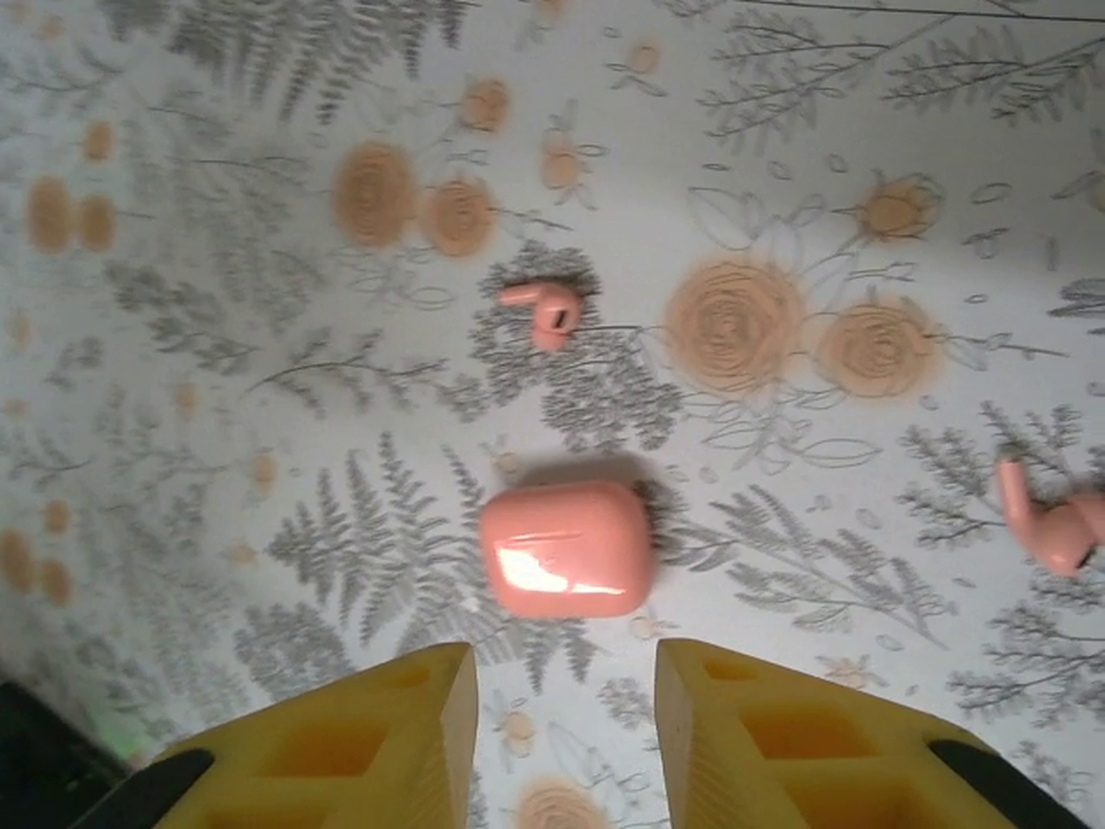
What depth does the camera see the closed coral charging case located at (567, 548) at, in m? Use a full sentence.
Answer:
In this image, the depth of the closed coral charging case located at (567, 548) is roughly 0.215 meters.
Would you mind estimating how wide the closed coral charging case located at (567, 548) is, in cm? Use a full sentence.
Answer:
To fit around the closed coral charging case located at (567, 548), the fingers should spread 5.8 centimeters.
